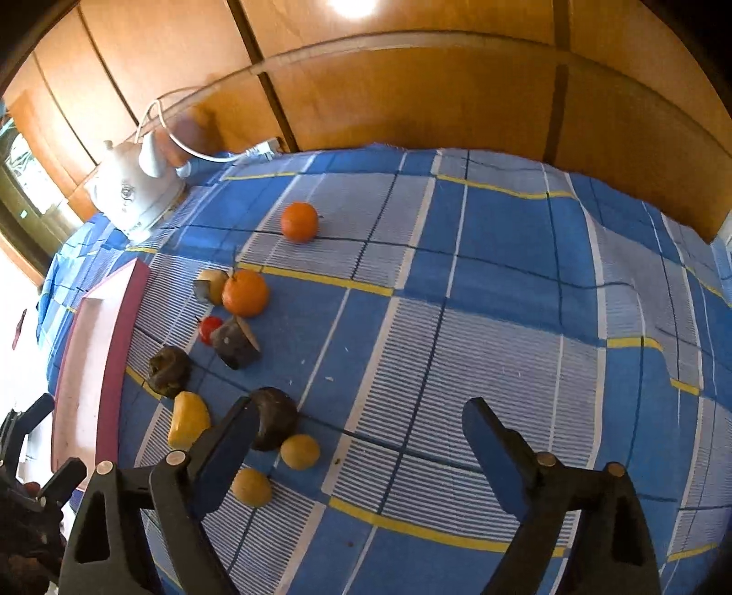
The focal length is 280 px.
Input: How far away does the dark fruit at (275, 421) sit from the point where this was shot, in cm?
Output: ~15.8 cm
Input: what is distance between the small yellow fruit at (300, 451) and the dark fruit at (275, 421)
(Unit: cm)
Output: ~2.4 cm
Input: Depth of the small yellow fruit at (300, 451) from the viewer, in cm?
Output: ~15.1 cm
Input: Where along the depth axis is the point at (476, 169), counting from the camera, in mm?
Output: ~264 mm
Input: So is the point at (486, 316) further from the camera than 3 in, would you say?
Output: yes
